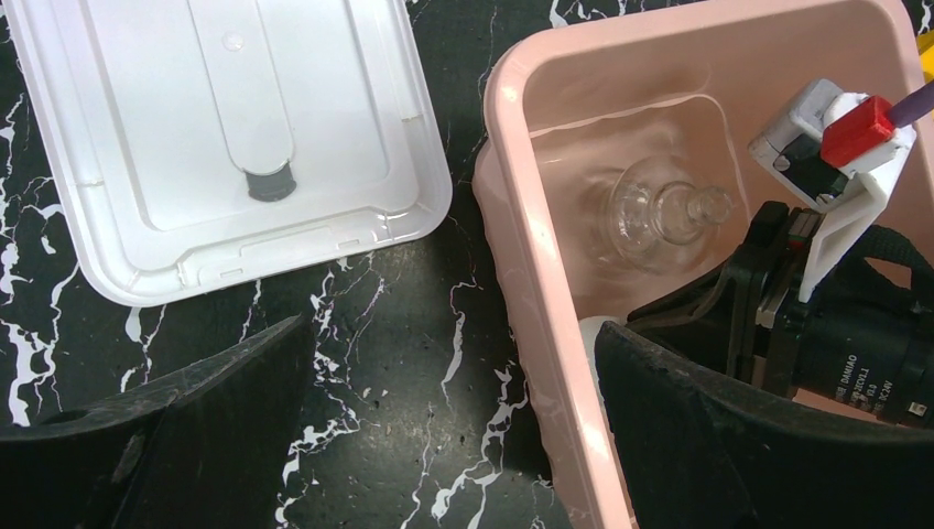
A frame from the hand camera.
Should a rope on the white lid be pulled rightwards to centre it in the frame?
yes
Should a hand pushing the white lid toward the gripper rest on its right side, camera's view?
no
